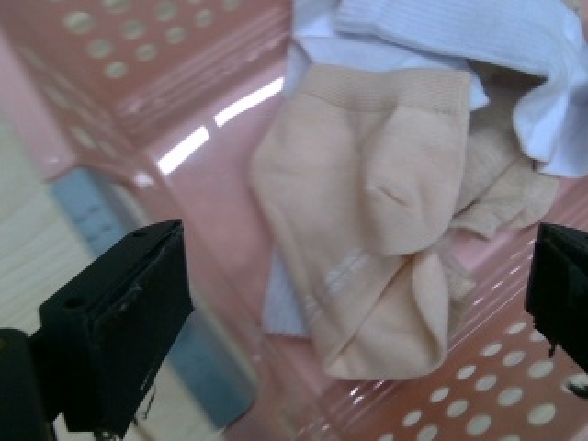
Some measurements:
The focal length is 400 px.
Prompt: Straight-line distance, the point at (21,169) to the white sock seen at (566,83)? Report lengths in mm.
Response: 253 millimetres

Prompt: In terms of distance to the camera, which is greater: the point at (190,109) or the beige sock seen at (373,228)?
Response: the point at (190,109)

